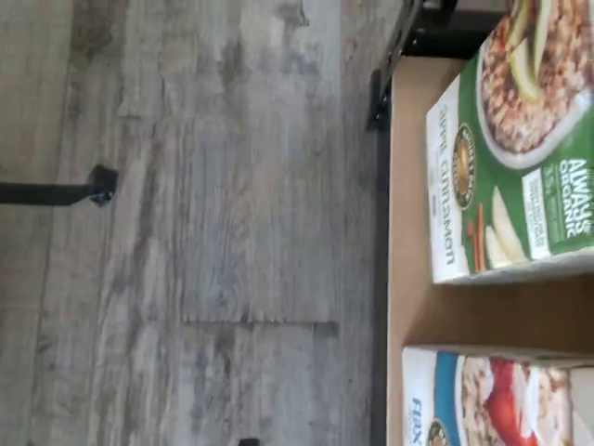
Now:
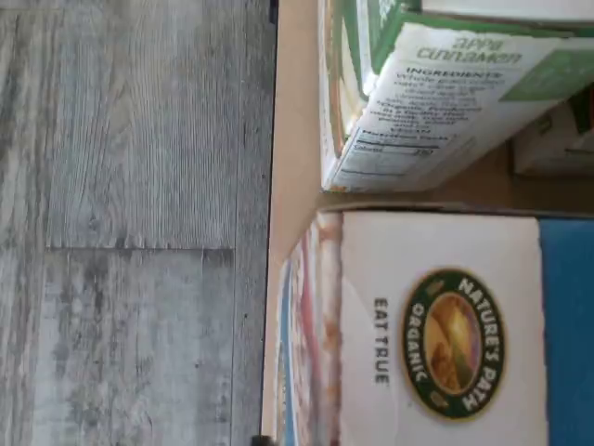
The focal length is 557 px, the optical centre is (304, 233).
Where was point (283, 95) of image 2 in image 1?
[397, 205]
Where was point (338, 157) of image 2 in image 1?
[472, 274]
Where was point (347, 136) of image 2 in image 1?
[494, 268]
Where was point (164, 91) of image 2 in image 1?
[278, 188]
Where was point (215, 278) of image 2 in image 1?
[324, 348]
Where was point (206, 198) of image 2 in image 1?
[315, 279]
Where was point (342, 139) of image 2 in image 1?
[484, 267]
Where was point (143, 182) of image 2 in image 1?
[262, 265]
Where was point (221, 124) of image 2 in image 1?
[326, 216]
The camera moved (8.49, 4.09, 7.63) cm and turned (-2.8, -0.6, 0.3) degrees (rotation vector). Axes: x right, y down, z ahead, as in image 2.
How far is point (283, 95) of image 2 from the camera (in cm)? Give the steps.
In image 1: (397, 205)
Lens distortion: small
Corrected for the turn = (397, 205) rotated by (2.8, 0.6, -0.3) degrees = (403, 177)
Parallax in x = 403 - 283 = 120 px
Pixels from centre = 403 - 304 = 99 px
Depth = (focal length * move right - pixels from centre * move ahead) / parallax = (557 * 8.49 - 99 * 7.63) / 120 = (4728.93 - 755.37) / 120 = 3973.56 / 120 = 33.1 cm
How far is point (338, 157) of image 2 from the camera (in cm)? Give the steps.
In image 1: (472, 274)
Lens distortion: small
Corrected for the turn = (472, 274) rotated by (2.8, 0.6, -0.3) degrees = (478, 246)
Parallax in x = 478 - 338 = 140 px
Pixels from centre = 478 - 304 = 174 px
Depth = (focal length * move right - pixels from centre * move ahead) / parallax = (557 * 8.49 - 174 * 7.63) / 140 = (4728.93 - 1327.62) / 140 = 3401.31 / 140 = 24.3 cm
